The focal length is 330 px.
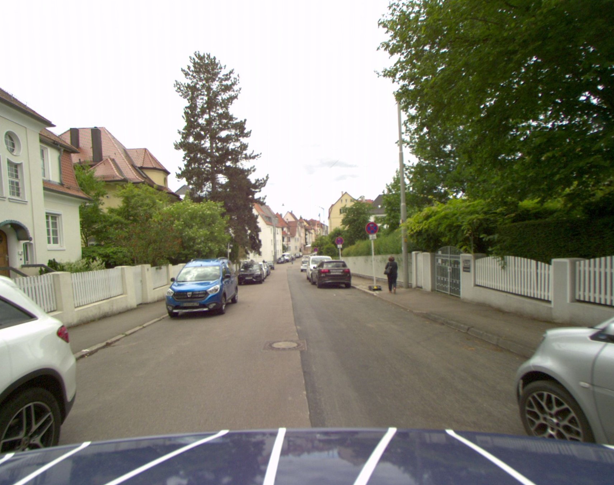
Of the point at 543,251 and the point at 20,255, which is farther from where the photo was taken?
the point at 20,255

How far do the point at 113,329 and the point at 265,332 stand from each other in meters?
4.37

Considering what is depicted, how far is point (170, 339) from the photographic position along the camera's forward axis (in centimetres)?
729

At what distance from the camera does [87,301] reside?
900cm

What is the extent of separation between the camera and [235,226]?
104 ft

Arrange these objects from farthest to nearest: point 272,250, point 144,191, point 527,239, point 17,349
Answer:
point 272,250, point 144,191, point 527,239, point 17,349

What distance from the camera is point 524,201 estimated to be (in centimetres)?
724

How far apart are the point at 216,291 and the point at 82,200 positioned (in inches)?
520

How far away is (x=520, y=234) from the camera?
8.90 metres

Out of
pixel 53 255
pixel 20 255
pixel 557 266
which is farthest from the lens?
pixel 53 255

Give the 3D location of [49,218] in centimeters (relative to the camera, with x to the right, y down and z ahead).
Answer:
(-1306, -123, 1574)

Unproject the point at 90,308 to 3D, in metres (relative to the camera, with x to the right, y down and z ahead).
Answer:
(-6.46, 1.96, 9.17)

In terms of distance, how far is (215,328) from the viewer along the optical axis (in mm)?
8352

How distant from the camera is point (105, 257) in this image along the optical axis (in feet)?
58.3

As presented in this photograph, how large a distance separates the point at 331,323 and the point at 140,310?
7.55 m

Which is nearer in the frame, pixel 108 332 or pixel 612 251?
pixel 612 251

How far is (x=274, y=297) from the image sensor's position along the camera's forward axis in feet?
48.9

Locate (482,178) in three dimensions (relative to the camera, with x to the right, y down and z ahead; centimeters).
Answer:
(522, -188, 1038)

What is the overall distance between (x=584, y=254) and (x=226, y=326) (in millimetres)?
8187

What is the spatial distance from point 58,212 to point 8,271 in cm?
642

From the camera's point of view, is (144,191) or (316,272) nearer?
(316,272)

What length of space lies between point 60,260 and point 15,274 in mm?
5761

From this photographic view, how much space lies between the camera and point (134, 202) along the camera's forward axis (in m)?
21.0
